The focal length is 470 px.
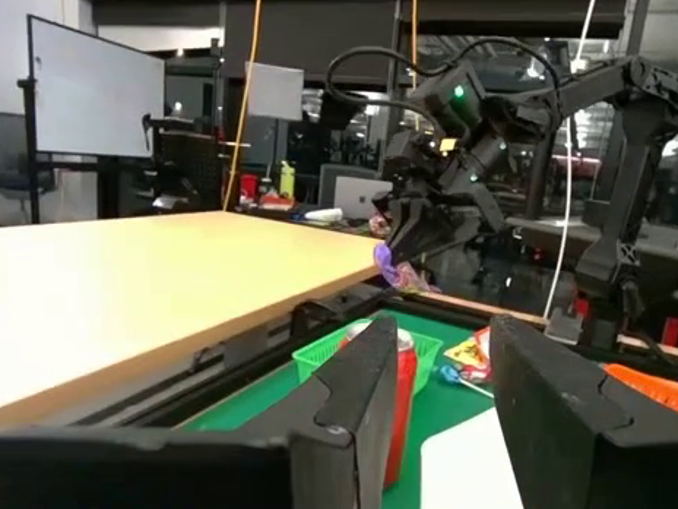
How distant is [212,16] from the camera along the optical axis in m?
3.85

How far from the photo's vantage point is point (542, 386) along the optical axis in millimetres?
71

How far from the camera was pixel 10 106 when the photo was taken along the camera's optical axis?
13.061 ft

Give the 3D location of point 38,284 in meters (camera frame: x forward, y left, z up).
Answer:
(0.739, 0.439, -0.044)

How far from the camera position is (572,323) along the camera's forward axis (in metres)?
0.77

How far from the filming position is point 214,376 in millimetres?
508

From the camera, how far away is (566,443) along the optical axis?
64mm

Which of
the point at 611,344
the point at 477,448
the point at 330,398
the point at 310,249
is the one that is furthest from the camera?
the point at 310,249

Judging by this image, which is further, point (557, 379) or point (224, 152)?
point (224, 152)

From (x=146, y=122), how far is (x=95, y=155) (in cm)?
161.5

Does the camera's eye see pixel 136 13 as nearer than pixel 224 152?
No

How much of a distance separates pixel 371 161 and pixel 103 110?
211.9 cm

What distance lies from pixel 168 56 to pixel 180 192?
7.415 ft

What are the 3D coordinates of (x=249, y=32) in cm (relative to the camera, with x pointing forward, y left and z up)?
(361.3, 65.9, 165.4)

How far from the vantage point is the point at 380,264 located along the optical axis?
19.25 inches

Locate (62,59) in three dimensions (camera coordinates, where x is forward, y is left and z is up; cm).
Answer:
(357.4, 196.4, 139.5)

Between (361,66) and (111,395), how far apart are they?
11.732ft

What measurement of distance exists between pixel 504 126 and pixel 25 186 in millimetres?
4442

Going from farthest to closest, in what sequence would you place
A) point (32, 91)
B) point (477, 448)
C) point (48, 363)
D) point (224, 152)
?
point (32, 91), point (224, 152), point (48, 363), point (477, 448)

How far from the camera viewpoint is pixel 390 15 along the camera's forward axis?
3176 mm

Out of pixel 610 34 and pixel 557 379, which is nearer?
pixel 557 379

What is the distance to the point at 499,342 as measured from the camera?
9.3 centimetres

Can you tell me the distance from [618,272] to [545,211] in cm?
64.5
